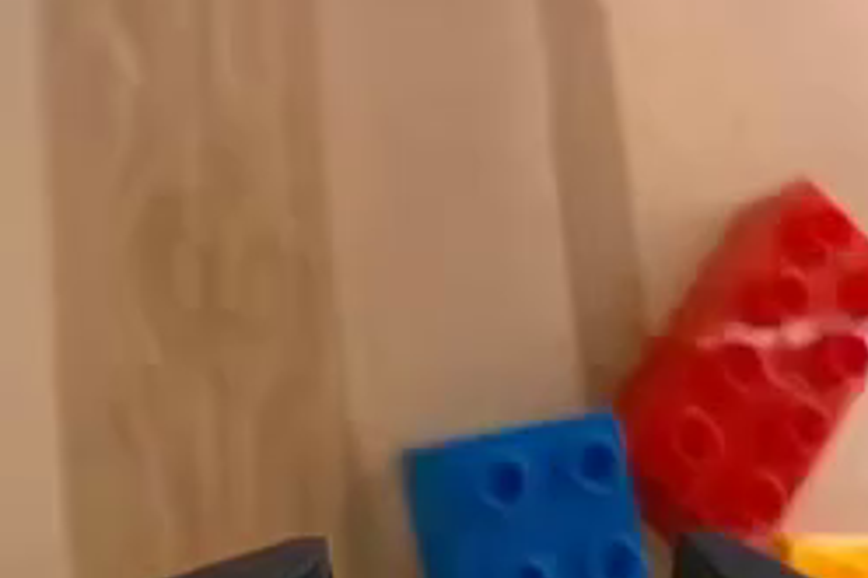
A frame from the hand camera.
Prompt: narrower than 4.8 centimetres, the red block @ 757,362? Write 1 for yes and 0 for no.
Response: 1

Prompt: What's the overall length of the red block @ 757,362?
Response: 6.7 centimetres

